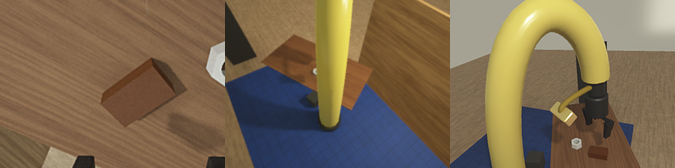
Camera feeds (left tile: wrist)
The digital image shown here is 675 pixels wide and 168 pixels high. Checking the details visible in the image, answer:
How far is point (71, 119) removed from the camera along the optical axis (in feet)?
0.779

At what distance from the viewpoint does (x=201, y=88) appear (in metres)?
0.212

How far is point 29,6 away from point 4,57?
0.163 feet

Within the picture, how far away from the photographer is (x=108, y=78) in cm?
21.5

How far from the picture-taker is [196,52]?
0.198 metres

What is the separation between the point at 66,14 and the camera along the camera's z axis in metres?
0.192

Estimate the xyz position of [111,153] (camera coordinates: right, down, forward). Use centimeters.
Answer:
(-0.2, 7.5, 25.5)

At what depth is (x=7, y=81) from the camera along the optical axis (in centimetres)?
22.3

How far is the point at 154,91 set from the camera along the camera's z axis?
0.642 feet

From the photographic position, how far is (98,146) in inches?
9.90

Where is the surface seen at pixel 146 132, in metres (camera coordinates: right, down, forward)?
(0.034, 0.049, 0.239)

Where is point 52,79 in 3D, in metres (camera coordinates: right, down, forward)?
(-0.052, -0.004, 0.219)

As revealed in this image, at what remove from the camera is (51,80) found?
21.9 cm
